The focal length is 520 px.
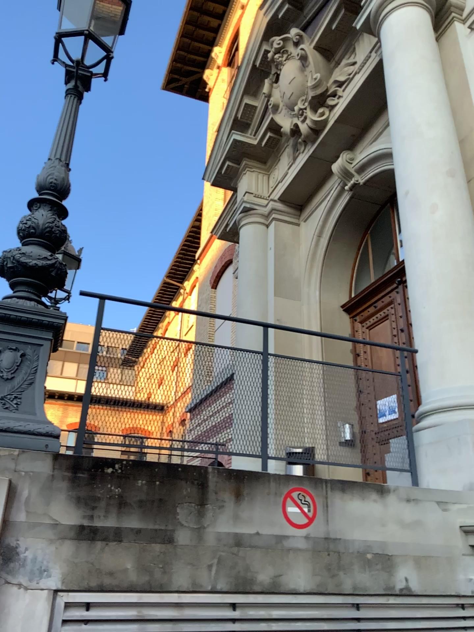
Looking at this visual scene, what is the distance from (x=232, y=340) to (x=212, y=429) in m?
0.58

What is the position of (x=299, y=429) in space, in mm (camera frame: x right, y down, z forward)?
(395, 757, 3287)

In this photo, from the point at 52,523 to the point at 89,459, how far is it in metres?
0.30

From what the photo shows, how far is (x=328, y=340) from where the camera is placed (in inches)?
140

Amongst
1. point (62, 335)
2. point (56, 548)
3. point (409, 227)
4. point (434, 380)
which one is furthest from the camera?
point (409, 227)

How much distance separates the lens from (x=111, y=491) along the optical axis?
2.37 metres

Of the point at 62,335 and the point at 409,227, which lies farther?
the point at 409,227

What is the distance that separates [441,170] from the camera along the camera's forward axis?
4.39 meters

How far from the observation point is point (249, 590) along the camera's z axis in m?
2.44

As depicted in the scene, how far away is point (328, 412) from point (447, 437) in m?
0.85

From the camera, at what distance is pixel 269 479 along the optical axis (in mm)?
2656

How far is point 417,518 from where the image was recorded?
285 cm

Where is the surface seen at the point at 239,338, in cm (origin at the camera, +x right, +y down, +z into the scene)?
(2, 19, 337)

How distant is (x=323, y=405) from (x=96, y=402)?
4.74ft

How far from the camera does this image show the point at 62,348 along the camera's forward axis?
2.81 meters

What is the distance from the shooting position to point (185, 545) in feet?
7.87

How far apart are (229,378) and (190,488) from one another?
901mm

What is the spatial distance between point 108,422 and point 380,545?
1.59 m

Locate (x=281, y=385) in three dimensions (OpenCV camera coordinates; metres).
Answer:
(0.29, 0.49, 3.35)

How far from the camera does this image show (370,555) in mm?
2684

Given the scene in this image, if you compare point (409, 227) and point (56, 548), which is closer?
point (56, 548)

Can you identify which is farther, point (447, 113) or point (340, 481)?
point (447, 113)

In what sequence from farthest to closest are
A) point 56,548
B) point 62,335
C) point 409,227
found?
point 409,227 > point 62,335 > point 56,548
